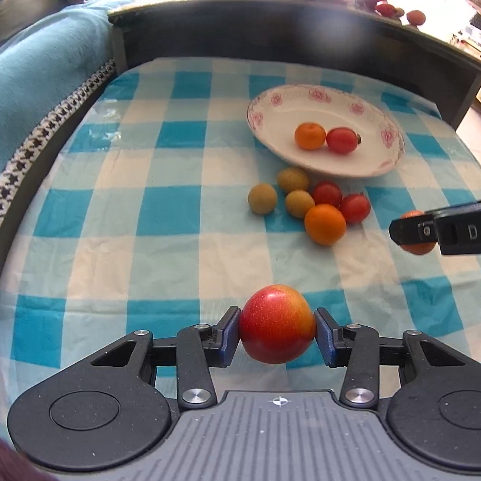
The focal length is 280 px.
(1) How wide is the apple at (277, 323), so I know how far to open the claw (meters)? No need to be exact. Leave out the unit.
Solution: 0.04
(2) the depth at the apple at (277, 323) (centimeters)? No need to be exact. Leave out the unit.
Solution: 13
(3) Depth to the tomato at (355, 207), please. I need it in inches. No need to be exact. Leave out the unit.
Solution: 9
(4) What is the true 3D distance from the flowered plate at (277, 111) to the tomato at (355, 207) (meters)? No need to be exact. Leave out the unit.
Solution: 0.17
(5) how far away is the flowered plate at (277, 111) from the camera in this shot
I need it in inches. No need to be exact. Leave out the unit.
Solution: 12
